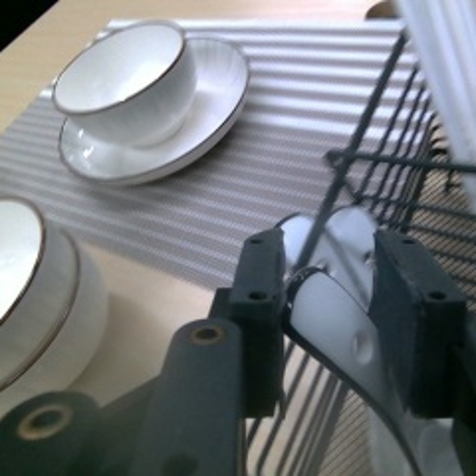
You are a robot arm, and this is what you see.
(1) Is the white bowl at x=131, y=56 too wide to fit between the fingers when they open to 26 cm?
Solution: No
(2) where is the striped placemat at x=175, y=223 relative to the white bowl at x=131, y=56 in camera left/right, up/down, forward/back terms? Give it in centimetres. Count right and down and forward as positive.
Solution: +5.4, +15.0, -5.4
